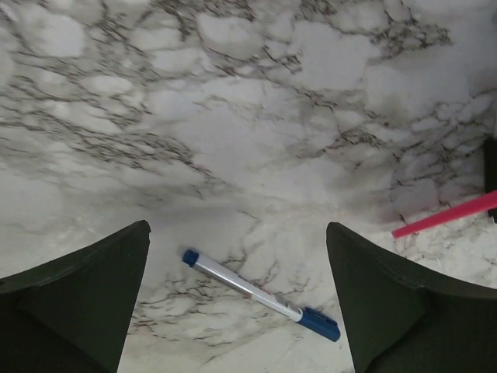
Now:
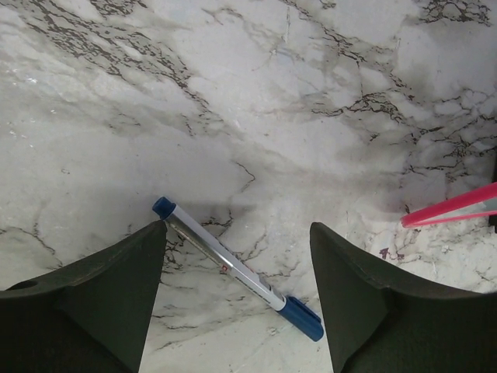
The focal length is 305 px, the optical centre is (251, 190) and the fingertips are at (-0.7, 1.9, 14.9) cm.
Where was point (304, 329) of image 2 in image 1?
[323, 333]
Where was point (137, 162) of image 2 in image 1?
[164, 227]
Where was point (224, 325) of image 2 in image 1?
[255, 337]
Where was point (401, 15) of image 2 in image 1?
[363, 60]
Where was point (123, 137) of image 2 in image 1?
[151, 211]
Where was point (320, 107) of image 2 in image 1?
[304, 152]
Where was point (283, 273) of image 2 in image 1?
[297, 290]
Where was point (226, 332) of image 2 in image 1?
[257, 343]
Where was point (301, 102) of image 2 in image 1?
[287, 152]
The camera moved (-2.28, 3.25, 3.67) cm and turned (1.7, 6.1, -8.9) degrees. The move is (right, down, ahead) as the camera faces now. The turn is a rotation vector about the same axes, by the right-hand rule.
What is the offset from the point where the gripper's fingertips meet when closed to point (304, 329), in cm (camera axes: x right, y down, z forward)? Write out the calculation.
Same point in image 1: (323, 333)
Lens distortion: small
With the camera's turn undone = (323, 333) rotated by (-1.7, -6.1, 8.9) degrees = (267, 349)
Disparity in x = 267 − 304 = -37 px
Pixels from centre = 267 − 251 = 16 px
Depth = (focal length × move right − pixels from centre × move ahead) / disparity = (305 × (-2.28) − 16 × 3.67) / (-37) = (-695.4 − 58.72) / (-37) = -754.12 / (-37) = 20.4 cm
Right of the camera = (x − centre x) × depth / focal length = (304 − 251) × 20.4 / 305 = 3.5 cm
Down from the camera = (y − centre y) × depth / focal length = (329 − 190) × 20.4 / 305 = 9.3 cm
Offset = (right, down, depth) − fingertips = (3.5, 9.3, 20.4) − (-0.7, 1.9, 14.9) = (4.2, 7.4, 5.5) cm
Between the fingers? no
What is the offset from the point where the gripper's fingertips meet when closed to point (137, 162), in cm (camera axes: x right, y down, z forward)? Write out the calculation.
Same point in image 1: (164, 227)
Lens distortion: small
With the camera's turn undone = (164, 227) rotated by (-1.7, -6.1, 8.9) degrees = (122, 221)
Disparity in y = 221 − 162 = 59 px
Pixels from centre = 221 − 190 = 31 px
Depth = (focal length × move down − pixels from centre × move ahead) / disparity = (305 × 3.25 − 31 × 3.67) / 59 = (991.25 − 113.77) / 59 = 877.48 / 59 = 14.9 cm
Right of the camera = (x − centre x) × depth / focal length = (137 − 251) × 14.9 / 305 = -5.6 cm
Down from the camera = (y − centre y) × depth / focal length = (162 − 190) × 14.9 / 305 = -1.4 cm
Offset = (right, down, depth) − fingertips = (-5.6, -1.4, 14.9) − (-0.7, 1.9, 14.9) = (-4.9, -3.3, 0.0) cm
Between the fingers? no
